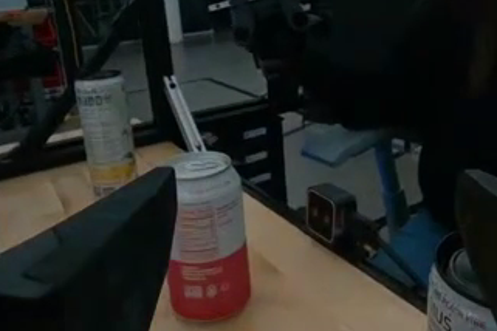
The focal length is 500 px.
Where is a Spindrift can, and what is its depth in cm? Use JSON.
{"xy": [102, 104], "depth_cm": 58.0}
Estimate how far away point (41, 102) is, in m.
3.35
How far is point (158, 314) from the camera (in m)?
0.40
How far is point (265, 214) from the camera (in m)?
0.56
